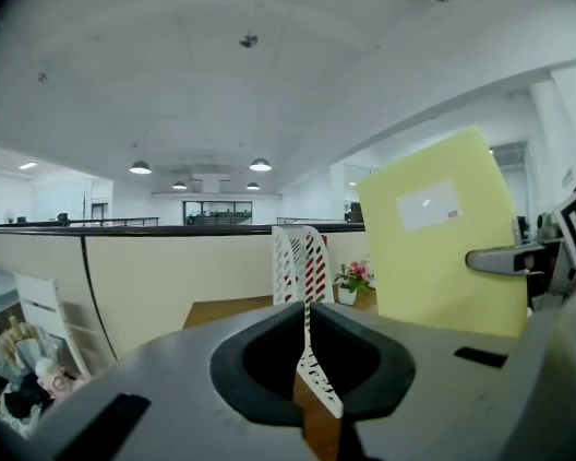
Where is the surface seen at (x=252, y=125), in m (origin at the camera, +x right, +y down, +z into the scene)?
(-0.907, -2.554, 3.558)

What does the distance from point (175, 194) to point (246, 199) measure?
2719mm

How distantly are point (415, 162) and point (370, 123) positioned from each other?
2.369 meters

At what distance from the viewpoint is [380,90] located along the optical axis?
159.3 centimetres

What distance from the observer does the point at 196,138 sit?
149.33 inches

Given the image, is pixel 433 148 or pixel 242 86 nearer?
pixel 433 148

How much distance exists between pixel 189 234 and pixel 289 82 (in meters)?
3.319

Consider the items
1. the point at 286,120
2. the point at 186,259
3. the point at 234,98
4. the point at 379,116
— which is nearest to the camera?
the point at 186,259

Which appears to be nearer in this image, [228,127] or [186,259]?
[186,259]

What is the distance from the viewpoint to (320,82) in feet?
7.785

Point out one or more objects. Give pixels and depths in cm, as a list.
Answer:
- small flower pot [352, 278]: 53.6 cm
- file holder [300, 258]: 39.5 cm
- folder [442, 231]: 17.1 cm

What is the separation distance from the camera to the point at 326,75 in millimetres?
2219

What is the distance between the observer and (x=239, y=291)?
2.081 ft

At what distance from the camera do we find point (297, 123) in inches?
140.91

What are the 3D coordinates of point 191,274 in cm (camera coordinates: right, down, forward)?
(-36.7, 16.8, 57.4)

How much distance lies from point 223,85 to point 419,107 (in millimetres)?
3168

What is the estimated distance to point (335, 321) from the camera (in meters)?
0.079

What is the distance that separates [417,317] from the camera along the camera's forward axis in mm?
185
